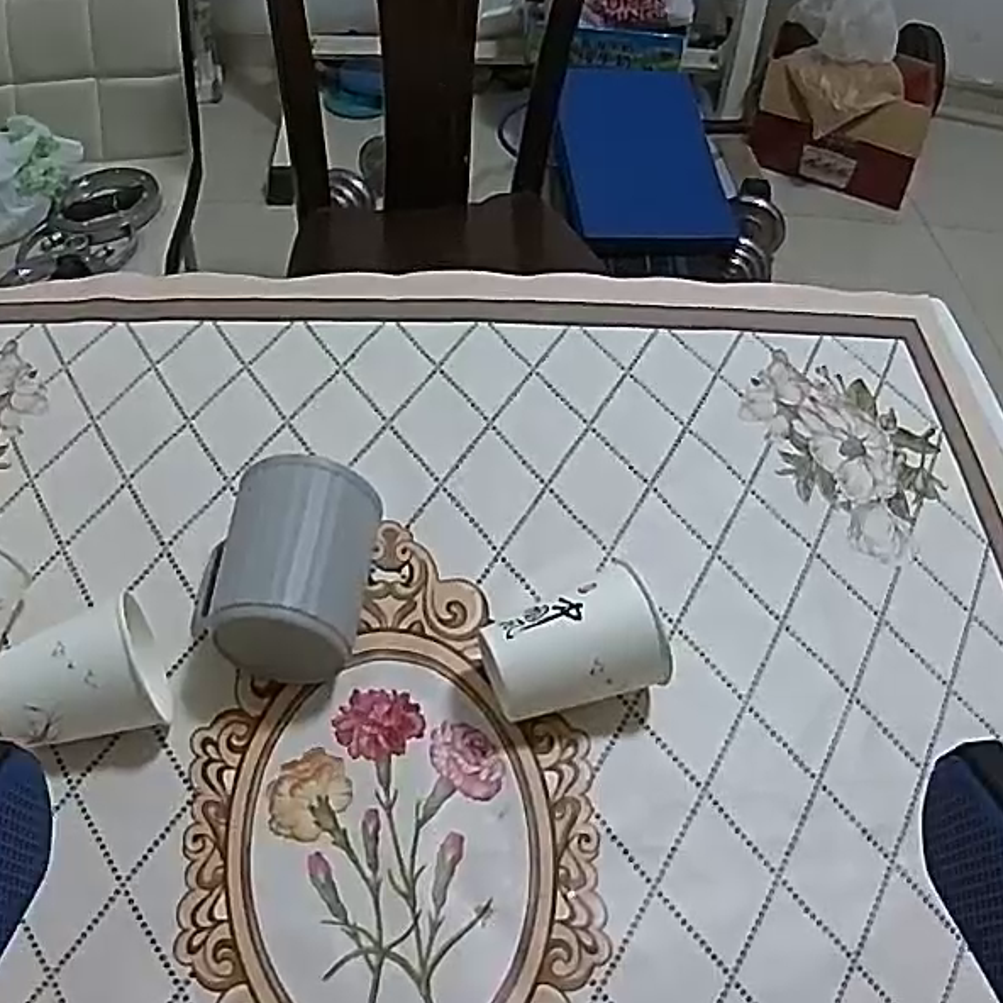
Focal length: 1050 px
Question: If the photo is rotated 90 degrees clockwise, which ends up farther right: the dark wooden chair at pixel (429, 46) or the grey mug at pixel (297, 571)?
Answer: The dark wooden chair

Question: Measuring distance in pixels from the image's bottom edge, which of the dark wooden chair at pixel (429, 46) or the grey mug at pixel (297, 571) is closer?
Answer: The grey mug

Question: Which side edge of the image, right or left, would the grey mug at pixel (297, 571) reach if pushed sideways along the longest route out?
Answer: Right

